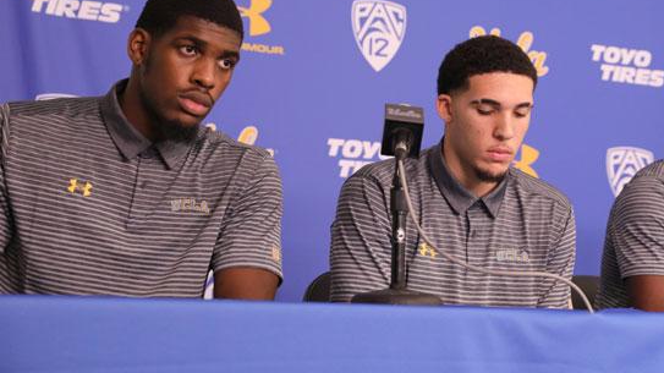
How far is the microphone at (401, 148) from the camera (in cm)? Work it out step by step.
Opposite edges: (396, 103), (395, 304)
True span parallel to the image plane ≈ 23.8 cm
Span in the image = sqrt((396 - 395)^2 + (304 - 103)^2) = 201 px
Focal length ≈ 2210 px
Distance = focal length * true span / span in the image = 2210 * 23.8 / 201 = 261.7 cm
